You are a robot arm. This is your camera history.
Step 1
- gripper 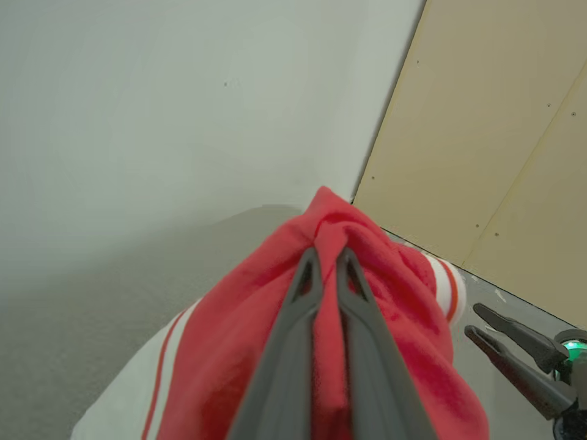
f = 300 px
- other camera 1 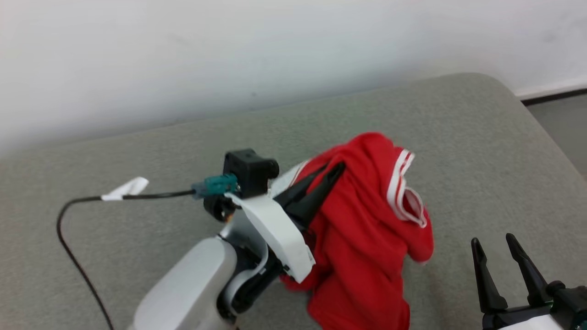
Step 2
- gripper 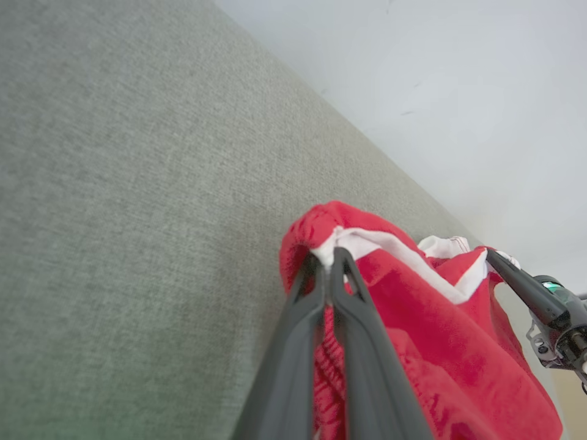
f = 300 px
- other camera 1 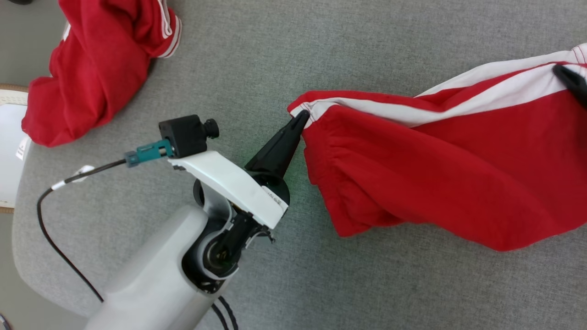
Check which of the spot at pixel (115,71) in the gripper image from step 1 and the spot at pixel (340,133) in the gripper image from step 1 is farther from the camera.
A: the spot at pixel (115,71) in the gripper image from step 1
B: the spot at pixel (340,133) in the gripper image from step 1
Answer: B
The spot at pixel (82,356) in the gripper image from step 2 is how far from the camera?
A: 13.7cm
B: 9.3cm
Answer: B
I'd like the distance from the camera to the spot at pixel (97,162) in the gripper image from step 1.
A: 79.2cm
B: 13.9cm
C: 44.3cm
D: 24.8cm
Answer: C
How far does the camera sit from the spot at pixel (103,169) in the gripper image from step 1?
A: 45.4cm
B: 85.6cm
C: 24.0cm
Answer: A
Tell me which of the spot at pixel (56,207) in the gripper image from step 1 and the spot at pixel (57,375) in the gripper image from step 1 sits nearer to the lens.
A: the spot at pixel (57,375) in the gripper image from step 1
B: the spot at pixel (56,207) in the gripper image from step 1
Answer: A
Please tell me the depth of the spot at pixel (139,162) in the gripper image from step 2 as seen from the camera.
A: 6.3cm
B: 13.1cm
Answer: B
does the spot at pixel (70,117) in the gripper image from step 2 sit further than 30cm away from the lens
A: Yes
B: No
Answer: B
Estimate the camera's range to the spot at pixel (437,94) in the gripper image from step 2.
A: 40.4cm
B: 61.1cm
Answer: A
